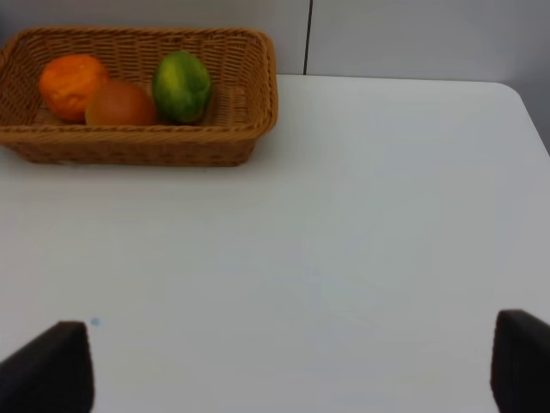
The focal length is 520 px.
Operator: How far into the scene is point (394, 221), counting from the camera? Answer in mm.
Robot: Maybe 502 mm.
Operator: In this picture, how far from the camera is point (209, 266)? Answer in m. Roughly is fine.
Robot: It's about 0.46 m away.
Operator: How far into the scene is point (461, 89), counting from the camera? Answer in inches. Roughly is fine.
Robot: It's roughly 26 in from the lens.
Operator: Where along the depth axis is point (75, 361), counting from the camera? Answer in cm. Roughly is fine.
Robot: Somewhere near 10 cm.
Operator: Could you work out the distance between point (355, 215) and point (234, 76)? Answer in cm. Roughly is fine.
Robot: approx 24 cm
